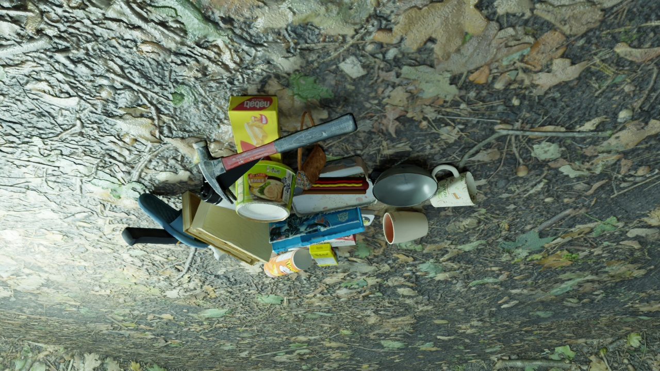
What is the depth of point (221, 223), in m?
1.16
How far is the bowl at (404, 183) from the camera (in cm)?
111.5
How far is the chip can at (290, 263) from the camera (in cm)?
145.0
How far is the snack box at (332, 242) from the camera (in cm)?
138.0
